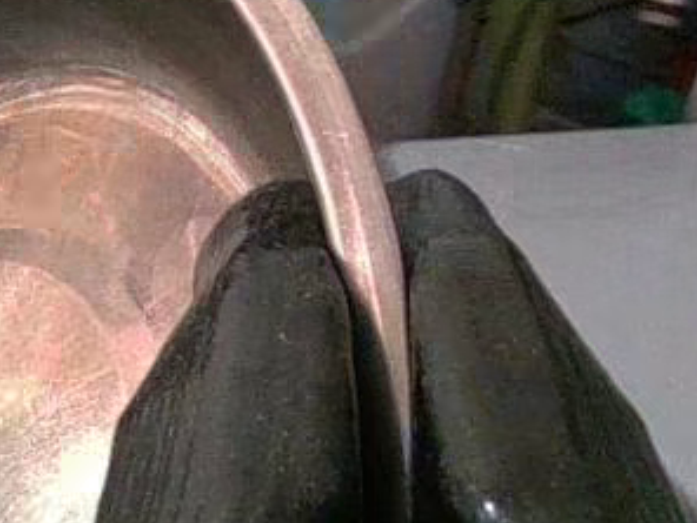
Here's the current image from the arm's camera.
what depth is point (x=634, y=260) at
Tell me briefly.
The distance between the lens and point (x=634, y=260) is 41.3 cm.
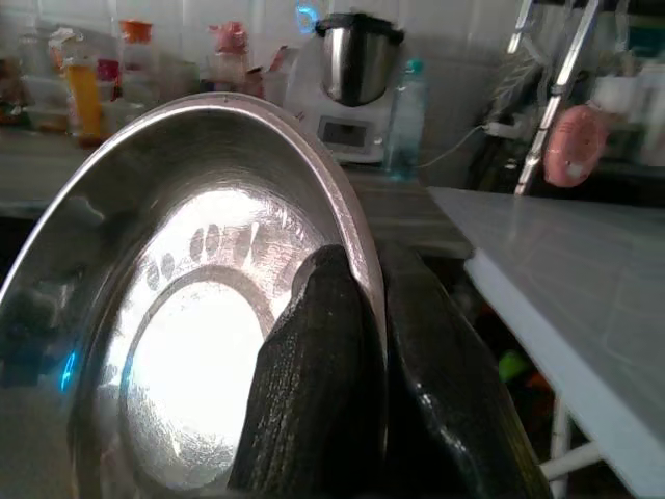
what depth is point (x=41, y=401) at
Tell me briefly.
The distance between the lens and point (x=41, y=401) is 16.0 cm.
